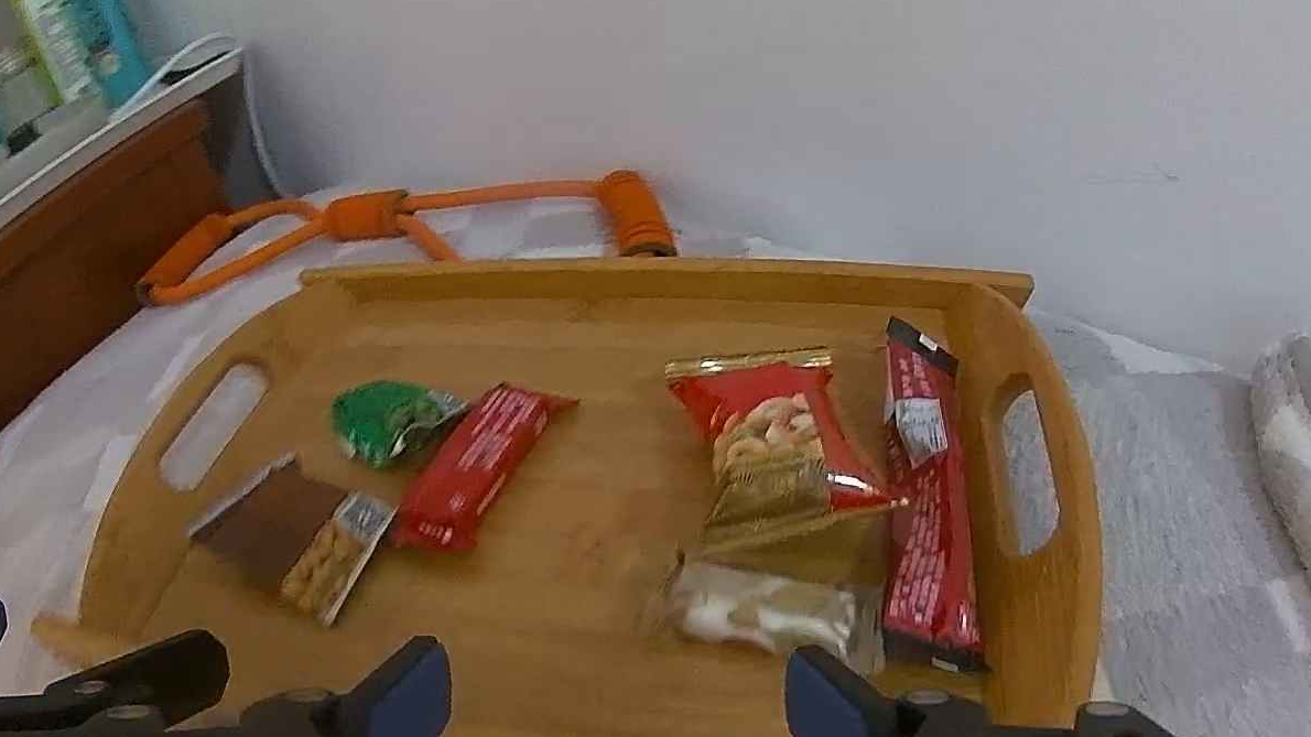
If the gripper is at the image centre, which way, right or left, must it move in the image to reach the green packet near <382, 423>?
Answer:
Left
If you cut the picture in two and binned the half without the green packet near <382, 423>, which half, right or left, did you bin?
Answer:
Right
